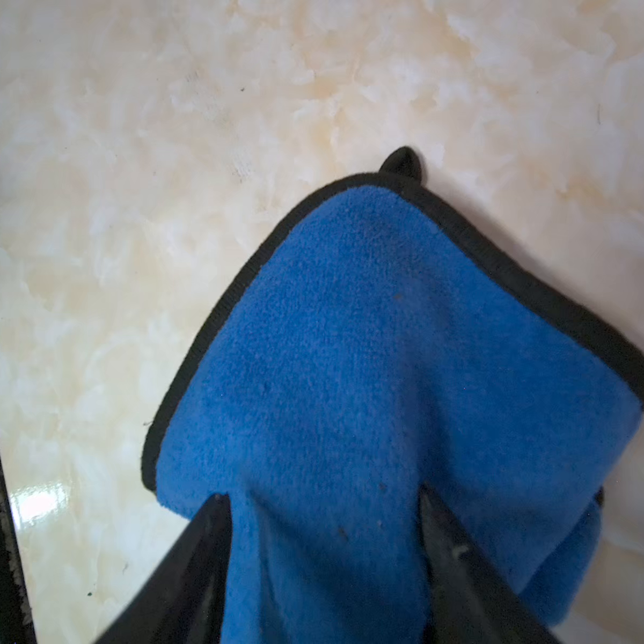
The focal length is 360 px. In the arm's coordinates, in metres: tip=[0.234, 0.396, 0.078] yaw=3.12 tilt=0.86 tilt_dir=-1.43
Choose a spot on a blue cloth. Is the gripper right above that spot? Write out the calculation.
Blue cloth: pixel (399, 390)
Where the gripper would land: (317, 515)
Error right in the picture ≈ 0.023 m
Error up in the picture ≈ 0.030 m
Picture right, in the arm's axes = (cos(yaw), sin(yaw)) = (cos(3.12), sin(3.12)) = (-1.000, 0.022)
Picture up, in the arm's axes = (-sin(yaw), cos(yaw)) = (-0.022, -1.000)
Move = error right · picture right + error up · picture up = 0.023 · (-1.000, 0.022) + 0.030 · (-0.022, -1.000) = (-0.024, -0.029) m
New position = tip + move = (0.234, 0.396) + (-0.024, -0.029) = (0.210, 0.367) m
Length of the move = √((-0.024)² + (-0.029)²) = 0.038 m
Lined up (within 0.02 m)? 0.038 ≥ 0.02, so no
